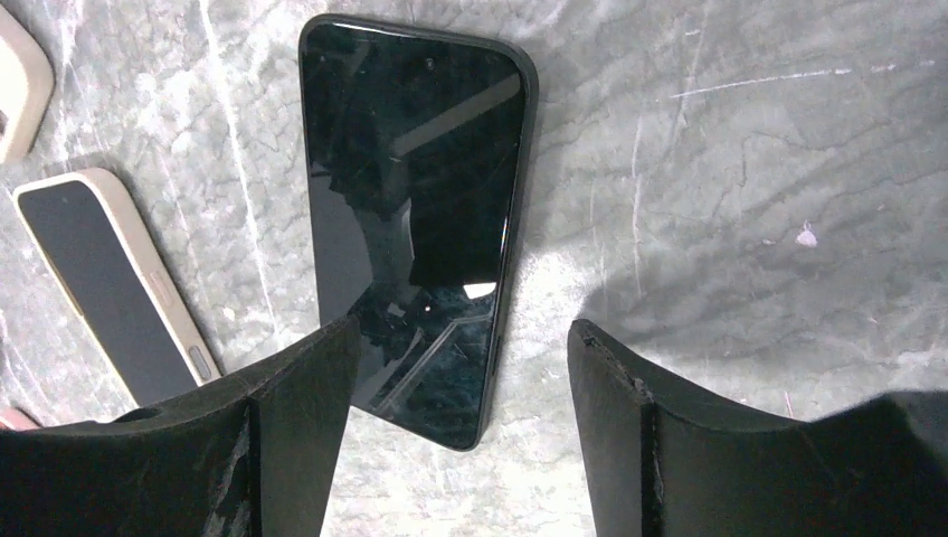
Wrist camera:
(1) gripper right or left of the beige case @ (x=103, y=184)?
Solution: right
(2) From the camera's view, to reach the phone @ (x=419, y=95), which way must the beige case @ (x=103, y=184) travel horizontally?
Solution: right
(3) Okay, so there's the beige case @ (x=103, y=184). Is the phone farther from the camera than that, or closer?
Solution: closer
